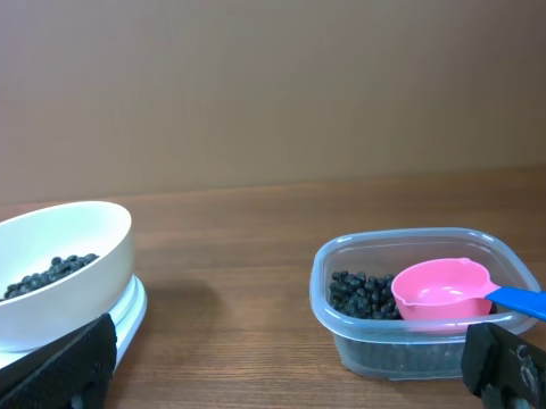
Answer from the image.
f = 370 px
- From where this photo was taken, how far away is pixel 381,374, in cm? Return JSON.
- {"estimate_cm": 27.1}
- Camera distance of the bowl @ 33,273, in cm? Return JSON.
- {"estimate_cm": 39.4}
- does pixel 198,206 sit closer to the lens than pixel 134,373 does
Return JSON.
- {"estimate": false}
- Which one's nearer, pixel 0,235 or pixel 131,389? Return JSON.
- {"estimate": "pixel 131,389"}
